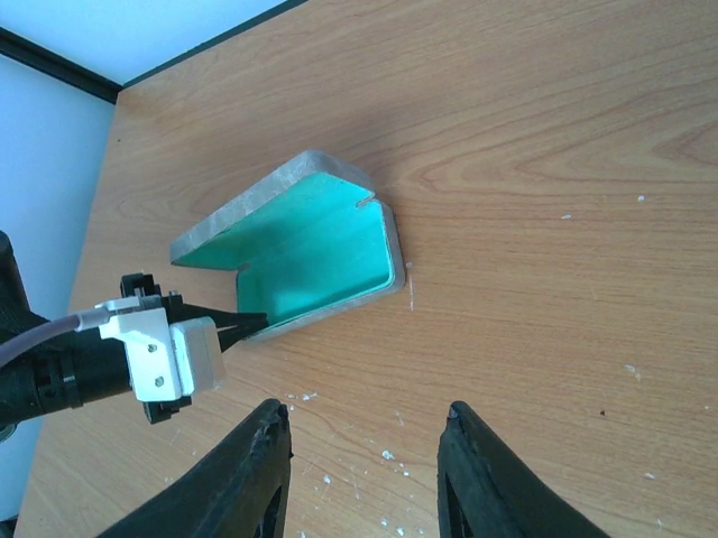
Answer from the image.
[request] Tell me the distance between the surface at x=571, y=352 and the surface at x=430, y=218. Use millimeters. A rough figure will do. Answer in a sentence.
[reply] Taking depth into account, the surface at x=571, y=352 and the surface at x=430, y=218 are 120 millimeters apart.
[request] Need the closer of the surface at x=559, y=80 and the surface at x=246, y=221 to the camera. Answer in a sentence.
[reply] Between the surface at x=559, y=80 and the surface at x=246, y=221, the lens is nearest to the surface at x=559, y=80.
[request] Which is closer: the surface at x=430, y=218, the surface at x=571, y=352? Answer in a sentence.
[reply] Between the surface at x=571, y=352 and the surface at x=430, y=218, the nearer to the camera turns out to be the surface at x=571, y=352.
